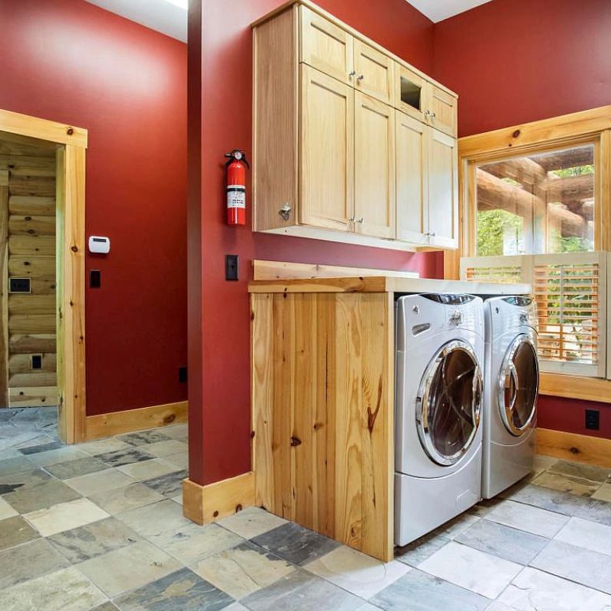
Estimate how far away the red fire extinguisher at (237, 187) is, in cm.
213.3
